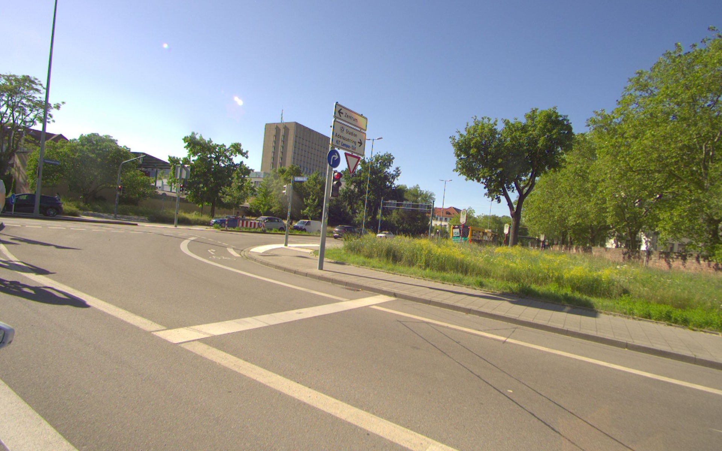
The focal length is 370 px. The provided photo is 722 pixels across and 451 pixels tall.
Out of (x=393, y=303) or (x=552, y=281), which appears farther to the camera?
(x=552, y=281)

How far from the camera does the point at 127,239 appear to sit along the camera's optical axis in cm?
1477

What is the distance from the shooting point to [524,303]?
996 centimetres

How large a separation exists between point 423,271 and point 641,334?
22.8 feet

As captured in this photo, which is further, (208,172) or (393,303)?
(208,172)

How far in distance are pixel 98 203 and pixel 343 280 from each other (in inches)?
1769

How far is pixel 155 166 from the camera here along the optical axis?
72893mm

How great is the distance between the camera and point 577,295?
1081 cm

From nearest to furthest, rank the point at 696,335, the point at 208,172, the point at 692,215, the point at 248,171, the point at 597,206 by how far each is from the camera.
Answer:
1. the point at 696,335
2. the point at 692,215
3. the point at 597,206
4. the point at 208,172
5. the point at 248,171

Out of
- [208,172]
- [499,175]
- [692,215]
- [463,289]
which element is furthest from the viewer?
[208,172]

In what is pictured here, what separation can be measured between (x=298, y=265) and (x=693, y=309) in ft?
37.7

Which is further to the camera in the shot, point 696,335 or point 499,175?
point 499,175

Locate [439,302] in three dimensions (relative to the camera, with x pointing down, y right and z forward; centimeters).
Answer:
(158, 188, 911)

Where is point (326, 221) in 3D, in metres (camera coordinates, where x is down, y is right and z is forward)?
(-2.78, -7.64, 79.03)

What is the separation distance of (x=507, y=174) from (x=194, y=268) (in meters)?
20.9

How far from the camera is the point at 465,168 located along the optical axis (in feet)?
86.1

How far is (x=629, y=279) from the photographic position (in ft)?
44.1

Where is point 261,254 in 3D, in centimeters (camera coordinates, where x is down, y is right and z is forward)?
(74, -419, 1539)

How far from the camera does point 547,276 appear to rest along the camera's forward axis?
12110mm

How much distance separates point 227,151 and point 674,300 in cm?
5539

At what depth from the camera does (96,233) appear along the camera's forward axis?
50.5 ft

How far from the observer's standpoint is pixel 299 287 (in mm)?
9333

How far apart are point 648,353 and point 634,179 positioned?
36.4 m
